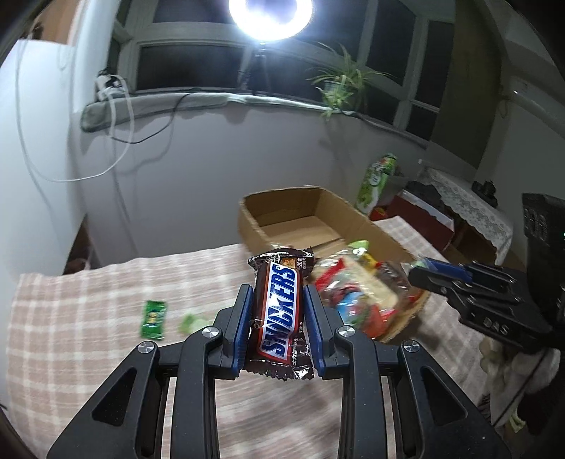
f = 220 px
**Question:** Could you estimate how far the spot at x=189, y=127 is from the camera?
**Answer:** 50.3 centimeters

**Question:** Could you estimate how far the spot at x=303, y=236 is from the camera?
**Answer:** 34.8 centimeters

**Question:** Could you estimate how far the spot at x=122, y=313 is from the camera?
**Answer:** 18.3 centimeters

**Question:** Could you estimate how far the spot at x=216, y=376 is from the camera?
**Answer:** 6.5 centimeters

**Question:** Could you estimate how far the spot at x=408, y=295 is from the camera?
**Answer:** 22.5 centimeters

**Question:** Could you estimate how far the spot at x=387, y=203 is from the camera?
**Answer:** 90.3 centimeters

